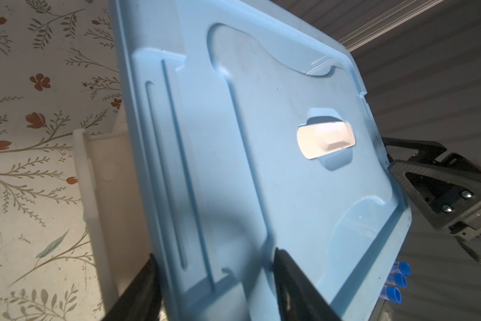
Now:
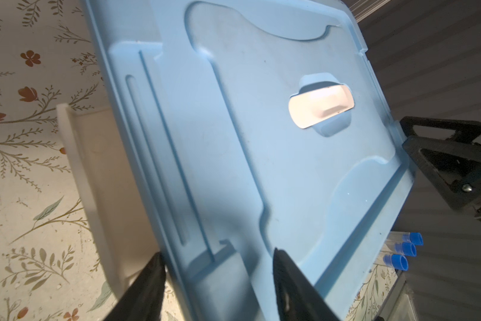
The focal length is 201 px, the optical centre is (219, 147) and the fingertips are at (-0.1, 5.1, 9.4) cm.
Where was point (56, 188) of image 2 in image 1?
[61, 221]
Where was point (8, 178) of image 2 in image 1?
[11, 212]
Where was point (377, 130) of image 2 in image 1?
[375, 170]
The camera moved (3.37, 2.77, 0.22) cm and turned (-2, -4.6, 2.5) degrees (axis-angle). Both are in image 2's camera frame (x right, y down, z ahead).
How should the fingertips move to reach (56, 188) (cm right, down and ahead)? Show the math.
Same point in image 1: (61, 221)
Lens distortion: small
Without the rotation = (61, 221) rotated by (2, 4.6, -2.5) degrees = (90, 215)
Disparity in x = 90 - 56 = 34 px
Pixels from centre = 90 - 219 = -129 px
Depth = (focal length · move right - pixels from centre · move ahead) / disparity = (201 · 3.37 - (-129) · 0.22) / 34 = (677.37 - (-28.38)) / 34 = 705.75 / 34 = 20.8 cm
Right of the camera ≈ -17.0 cm
Down from the camera ≈ 3.9 cm
From the fingertips = (right, down, depth) - fingertips = (-17.0, 3.9, 20.8) - (-0.1, 5.1, 9.4) = (-16.9, -1.2, 11.4) cm
Between the fingers? no
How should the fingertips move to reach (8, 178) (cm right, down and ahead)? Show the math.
Same point in image 1: (11, 212)
Lens distortion: small
Without the rotation = (11, 212) rotated by (2, 4.6, -2.5) degrees = (46, 208)
Disparity in x = 46 - 8 = 38 px
Pixels from centre = 46 - 219 = -173 px
Depth = (focal length · move right - pixels from centre · move ahead) / disparity = (201 · 3.37 - (-173) · 0.22) / 38 = (677.37 - (-38.06)) / 38 = 715.43 / 38 = 18.8 cm
Right of the camera ≈ -19.8 cm
Down from the camera ≈ 2.7 cm
From the fingertips = (right, down, depth) - fingertips = (-19.8, 2.7, 18.8) - (-0.1, 5.1, 9.4) = (-19.7, -2.4, 9.4) cm
Between the fingers? no
